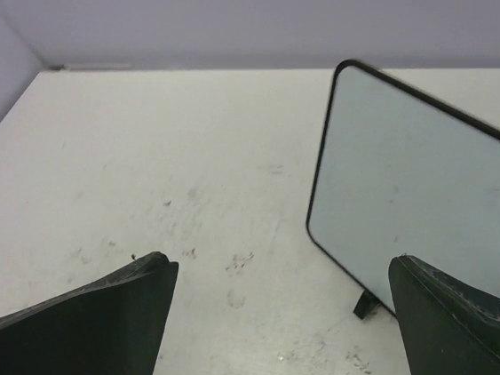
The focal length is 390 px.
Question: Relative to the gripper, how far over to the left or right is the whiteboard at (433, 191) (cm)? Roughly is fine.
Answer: 11 centimetres to the right

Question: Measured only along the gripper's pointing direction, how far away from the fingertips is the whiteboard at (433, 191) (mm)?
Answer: 118 millimetres

